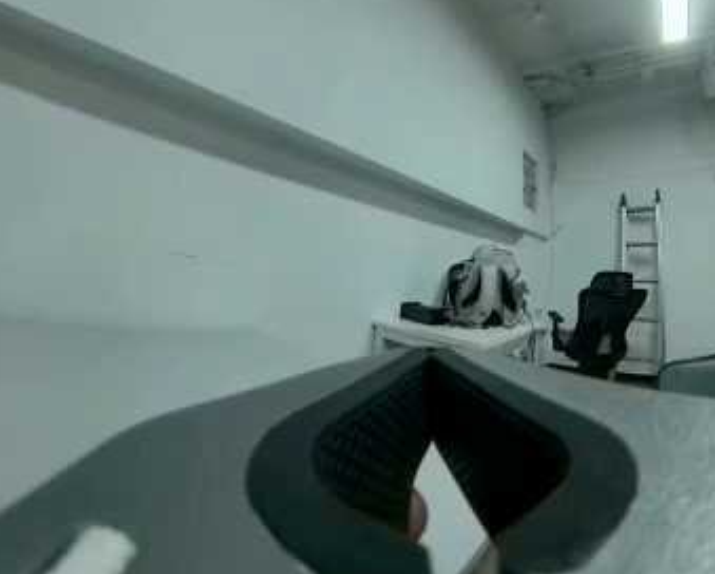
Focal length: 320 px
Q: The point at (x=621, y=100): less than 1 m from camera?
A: No.
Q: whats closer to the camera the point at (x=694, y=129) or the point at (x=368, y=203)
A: The point at (x=368, y=203).
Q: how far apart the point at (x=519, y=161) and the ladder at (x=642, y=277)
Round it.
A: ~1.6 m.
